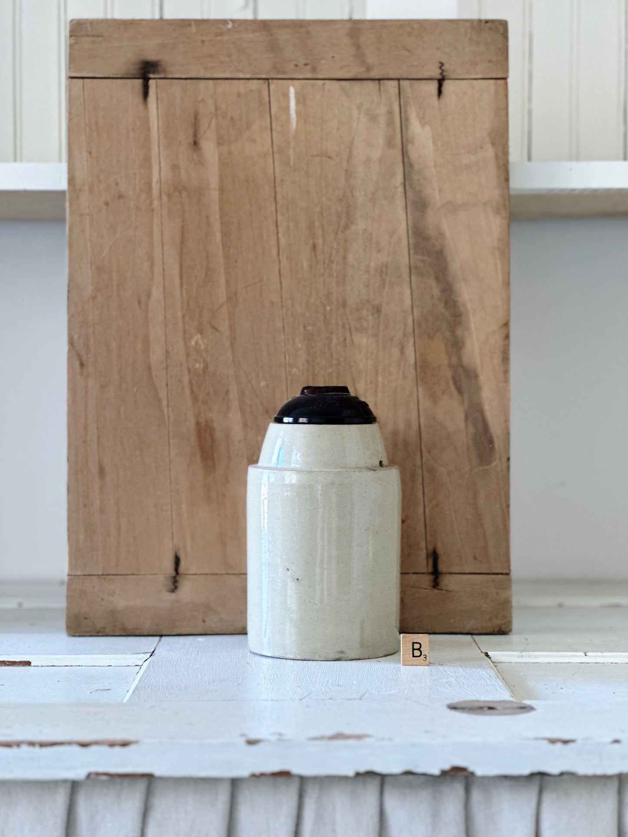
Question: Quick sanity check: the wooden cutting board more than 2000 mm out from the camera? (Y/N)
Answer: N

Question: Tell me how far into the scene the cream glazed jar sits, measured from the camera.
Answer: I'd say 849 mm.

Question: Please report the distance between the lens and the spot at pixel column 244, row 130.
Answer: 942 mm from the camera.

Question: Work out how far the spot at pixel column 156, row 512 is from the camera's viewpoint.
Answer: Roughly 945 mm from the viewpoint.

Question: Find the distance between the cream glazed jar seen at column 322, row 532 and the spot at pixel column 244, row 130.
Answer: Roughly 298 mm.

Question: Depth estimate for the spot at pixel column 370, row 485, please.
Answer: Approximately 859 mm.

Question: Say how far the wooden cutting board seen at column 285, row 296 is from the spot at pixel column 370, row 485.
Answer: Roughly 165 mm.

